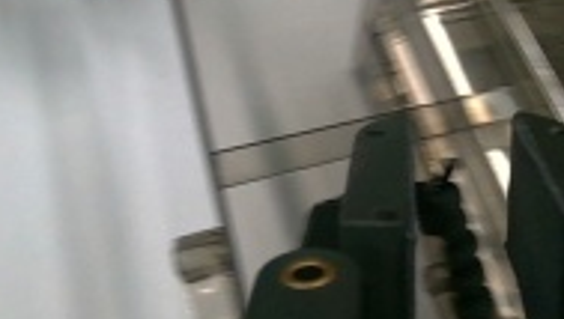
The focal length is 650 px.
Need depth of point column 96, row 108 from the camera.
26.5 centimeters

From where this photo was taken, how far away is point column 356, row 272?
7.1 centimeters

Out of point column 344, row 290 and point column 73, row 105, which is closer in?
point column 344, row 290

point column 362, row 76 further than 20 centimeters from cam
yes

